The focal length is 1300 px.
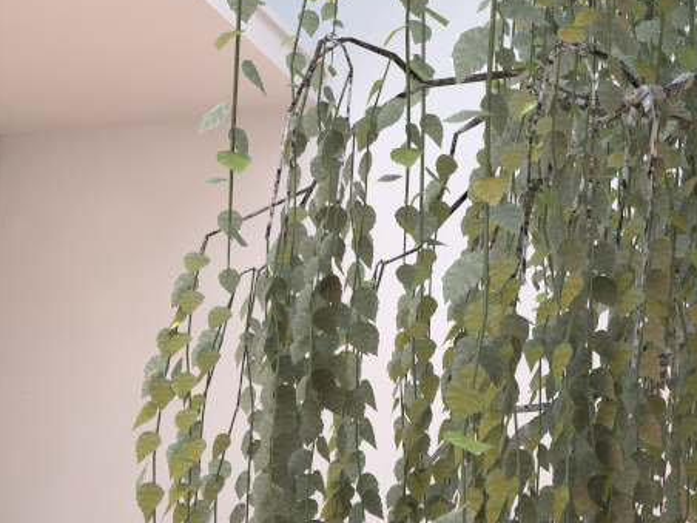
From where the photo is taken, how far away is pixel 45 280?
4.57 m

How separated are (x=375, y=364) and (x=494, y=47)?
328cm

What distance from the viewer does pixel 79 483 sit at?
4.34m

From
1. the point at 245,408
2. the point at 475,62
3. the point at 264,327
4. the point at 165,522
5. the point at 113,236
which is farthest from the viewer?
the point at 113,236

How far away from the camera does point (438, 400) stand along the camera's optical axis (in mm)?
3962

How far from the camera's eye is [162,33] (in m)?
3.94

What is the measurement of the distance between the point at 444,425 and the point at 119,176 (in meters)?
3.55

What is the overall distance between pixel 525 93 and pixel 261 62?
3.27 m

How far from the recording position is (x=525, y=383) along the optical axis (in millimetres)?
3871

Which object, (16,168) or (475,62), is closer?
(475,62)

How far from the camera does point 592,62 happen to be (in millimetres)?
1358

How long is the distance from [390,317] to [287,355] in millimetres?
3163

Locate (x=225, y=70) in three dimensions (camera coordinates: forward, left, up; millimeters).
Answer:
(4154, 344, 541)

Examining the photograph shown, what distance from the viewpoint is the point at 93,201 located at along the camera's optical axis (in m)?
4.58

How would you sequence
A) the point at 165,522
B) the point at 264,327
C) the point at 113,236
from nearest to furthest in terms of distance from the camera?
the point at 264,327 → the point at 165,522 → the point at 113,236

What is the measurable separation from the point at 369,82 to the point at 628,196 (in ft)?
10.9

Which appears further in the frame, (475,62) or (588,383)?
(475,62)

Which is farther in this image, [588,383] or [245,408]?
[245,408]

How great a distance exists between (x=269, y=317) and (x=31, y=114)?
12.4 ft

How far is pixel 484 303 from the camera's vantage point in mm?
765

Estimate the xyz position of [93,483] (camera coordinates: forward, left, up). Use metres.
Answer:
(4.32, 0.76, -0.70)

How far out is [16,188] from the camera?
470 cm

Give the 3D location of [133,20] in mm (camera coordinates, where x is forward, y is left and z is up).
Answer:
(3887, 552, 620)
